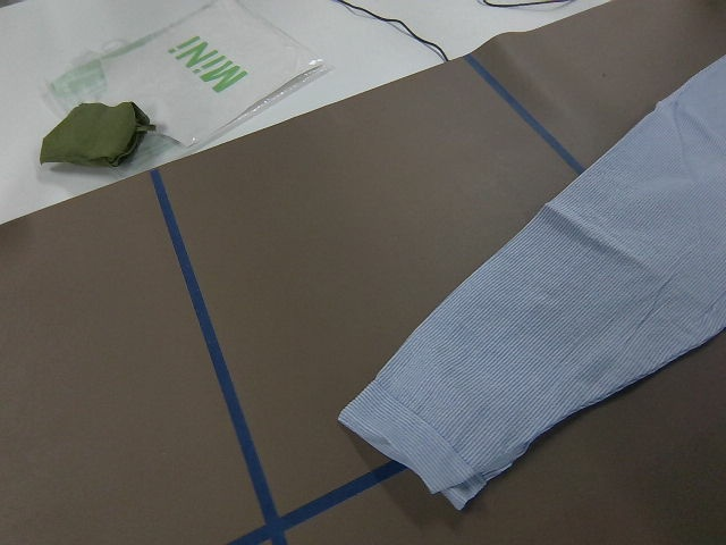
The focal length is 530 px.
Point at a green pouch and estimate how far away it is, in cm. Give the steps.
Pixel: (99, 135)
Opposite edges: (48, 133), (143, 133)
Size in pixels = 143 - 48 = 95 px
Actual size ≈ 12.8 cm
Distance from the camera = focal length * actual size / size in pixels = 530 * 12.8 / 95 = 71.4 cm
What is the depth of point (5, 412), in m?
0.438
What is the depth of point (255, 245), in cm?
51.8
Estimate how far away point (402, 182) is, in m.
0.552
